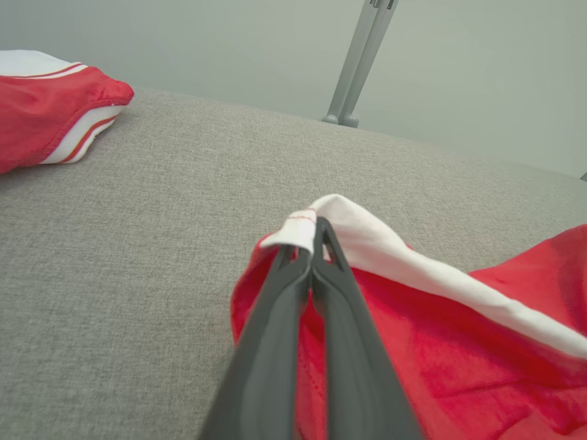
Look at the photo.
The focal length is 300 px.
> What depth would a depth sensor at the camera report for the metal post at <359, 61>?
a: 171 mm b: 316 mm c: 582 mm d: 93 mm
c: 582 mm
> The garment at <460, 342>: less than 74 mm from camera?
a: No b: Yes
a: No
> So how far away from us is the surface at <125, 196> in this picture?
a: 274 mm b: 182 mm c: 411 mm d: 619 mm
b: 182 mm
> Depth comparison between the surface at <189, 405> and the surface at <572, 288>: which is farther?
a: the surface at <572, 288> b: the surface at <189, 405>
a: the surface at <572, 288>
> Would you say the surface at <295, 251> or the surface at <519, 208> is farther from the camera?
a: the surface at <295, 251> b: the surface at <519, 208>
b: the surface at <519, 208>
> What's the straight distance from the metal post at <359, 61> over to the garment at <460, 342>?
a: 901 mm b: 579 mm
b: 579 mm
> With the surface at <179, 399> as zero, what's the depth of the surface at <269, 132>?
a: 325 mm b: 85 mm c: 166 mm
c: 166 mm
